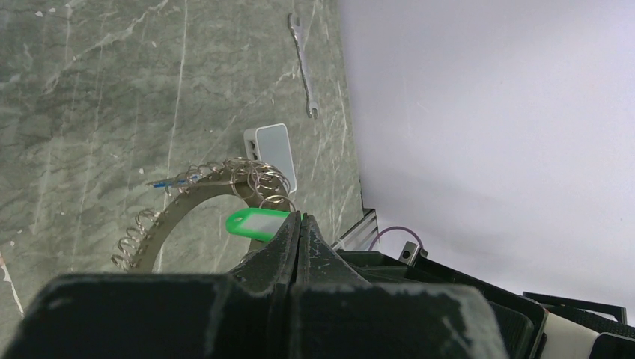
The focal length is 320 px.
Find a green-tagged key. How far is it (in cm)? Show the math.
Pixel: (254, 224)
Edge pixels: (254, 239), (258, 208)
Size in the image = sqrt((258 - 254)^2 + (239 - 208)^2) = 31 px
Physical size ≈ 1.7 cm
Depth = focal length * physical size / size in the image = 320 * 1.7 / 31 = 17.5 cm
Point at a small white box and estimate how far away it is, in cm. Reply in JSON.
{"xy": [267, 146], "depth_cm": 44.3}
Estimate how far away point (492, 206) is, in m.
0.666
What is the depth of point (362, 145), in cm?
78.0
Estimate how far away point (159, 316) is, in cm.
3.2
